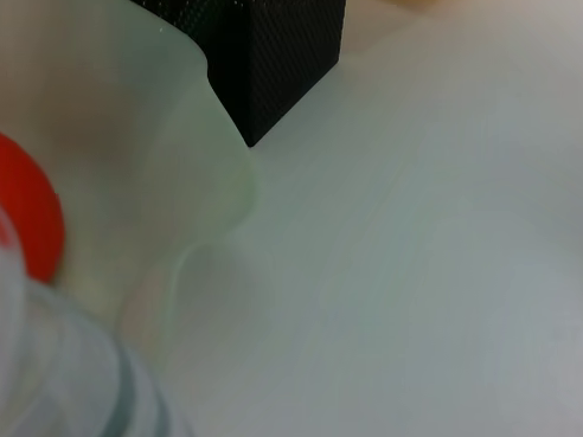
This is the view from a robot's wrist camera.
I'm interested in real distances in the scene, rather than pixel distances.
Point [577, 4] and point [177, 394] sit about 0.28 m from each other.
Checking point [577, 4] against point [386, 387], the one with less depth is point [386, 387].
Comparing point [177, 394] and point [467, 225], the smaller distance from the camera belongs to point [177, 394].
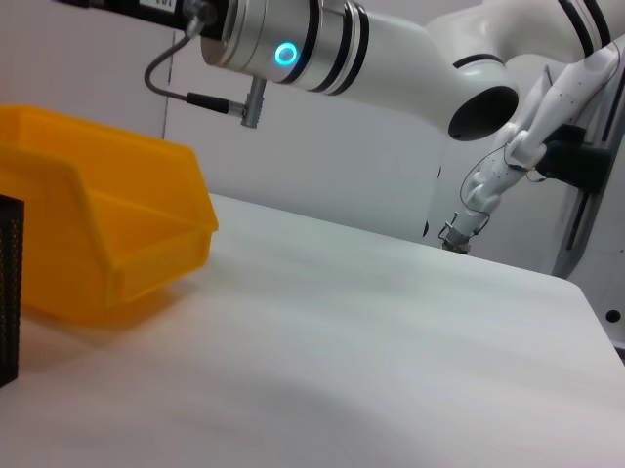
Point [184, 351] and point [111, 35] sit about 0.50 m from each other.
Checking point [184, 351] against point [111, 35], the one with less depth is point [184, 351].
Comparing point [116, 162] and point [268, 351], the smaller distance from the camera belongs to point [268, 351].
